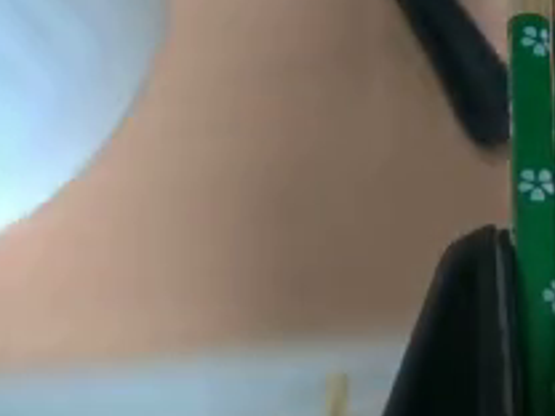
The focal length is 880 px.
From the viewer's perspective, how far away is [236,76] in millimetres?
296

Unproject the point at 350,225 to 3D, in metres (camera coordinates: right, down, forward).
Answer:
(0.022, 0.005, 0.261)

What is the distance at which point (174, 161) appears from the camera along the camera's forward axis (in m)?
0.289

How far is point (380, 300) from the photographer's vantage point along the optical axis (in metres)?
0.249

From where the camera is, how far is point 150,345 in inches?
10.42

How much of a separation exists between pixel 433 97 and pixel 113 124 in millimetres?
103

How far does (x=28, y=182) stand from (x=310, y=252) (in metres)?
0.086

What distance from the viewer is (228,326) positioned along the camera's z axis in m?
0.260

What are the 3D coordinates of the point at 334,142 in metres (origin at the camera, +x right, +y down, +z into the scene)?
(0.019, -0.020, 0.274)

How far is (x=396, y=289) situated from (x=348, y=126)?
0.056m

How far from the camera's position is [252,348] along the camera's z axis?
10.06 inches

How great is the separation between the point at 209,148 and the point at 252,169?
0.017m

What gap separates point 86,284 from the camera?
27.9 cm

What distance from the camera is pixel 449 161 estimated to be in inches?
10.21

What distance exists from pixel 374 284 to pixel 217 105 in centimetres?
8.2

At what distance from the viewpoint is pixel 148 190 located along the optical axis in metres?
0.287

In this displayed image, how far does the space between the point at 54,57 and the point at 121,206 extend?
0.047 meters

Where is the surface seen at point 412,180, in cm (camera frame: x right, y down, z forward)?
(4.0, -0.8, 26.1)
